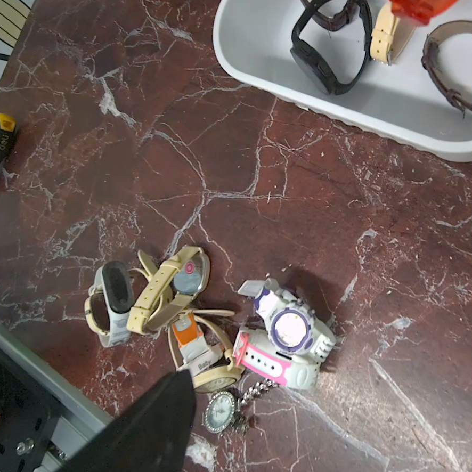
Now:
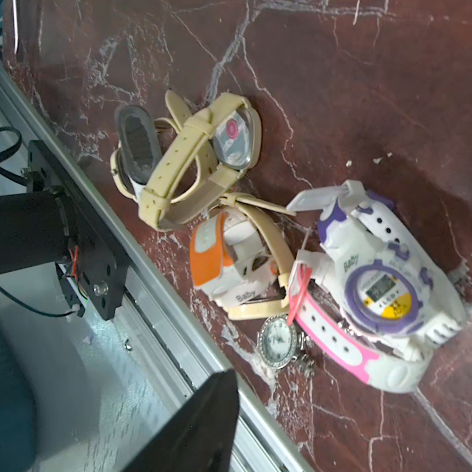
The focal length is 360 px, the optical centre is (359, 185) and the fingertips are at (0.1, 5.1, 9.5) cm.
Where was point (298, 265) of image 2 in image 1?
[240, 333]
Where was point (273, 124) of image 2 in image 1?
[218, 261]
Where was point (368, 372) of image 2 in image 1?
[286, 377]
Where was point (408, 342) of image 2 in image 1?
[306, 356]
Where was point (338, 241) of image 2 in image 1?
[266, 305]
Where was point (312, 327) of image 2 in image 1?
[252, 362]
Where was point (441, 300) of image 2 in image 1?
[321, 328]
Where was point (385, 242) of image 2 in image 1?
[290, 300]
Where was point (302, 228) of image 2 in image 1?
[238, 323]
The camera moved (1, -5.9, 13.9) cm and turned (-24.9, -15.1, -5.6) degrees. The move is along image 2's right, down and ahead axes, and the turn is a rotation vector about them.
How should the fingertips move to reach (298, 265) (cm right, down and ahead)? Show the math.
Match in image 1: (240, 333)
Lens distortion: small, but non-square pixels can throw off triangulation
Estimated depth ~ 15.1 cm
Right of the camera ~ -2.6 cm
Down from the camera ~ 3.1 cm
From the fingertips = (right, down, depth) - fingertips = (-2.6, 3.1, 15.1) - (0.1, 5.1, 9.5) = (-2.7, -2.0, 5.6) cm
Would closing now pinch that exact spot? no
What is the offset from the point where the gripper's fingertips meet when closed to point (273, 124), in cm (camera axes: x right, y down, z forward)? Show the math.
Match in image 1: (218, 261)
Lens distortion: small
Without the rotation = (218, 261) rotated by (24.9, 15.1, 5.6) degrees = (321, 93)
Disparity in x = 321 - 273 = 48 px
Pixels from centre = 321 - 359 = -38 px
Depth = (focal length * move right - pixels from centre * move ahead) / disparity = (360 * 1 - (-38) * 13.9) / 48 = (360 - (-528.2)) / 48 = 888.2 / 48 = 18.5 cm
Right of the camera ~ -4.4 cm
Down from the camera ~ -2.9 cm
From the fingertips = (right, down, depth) - fingertips = (-4.4, -2.9, 18.5) - (0.1, 5.1, 9.5) = (-4.5, -8.0, 9.0) cm
Would closing now pinch that exact spot? no
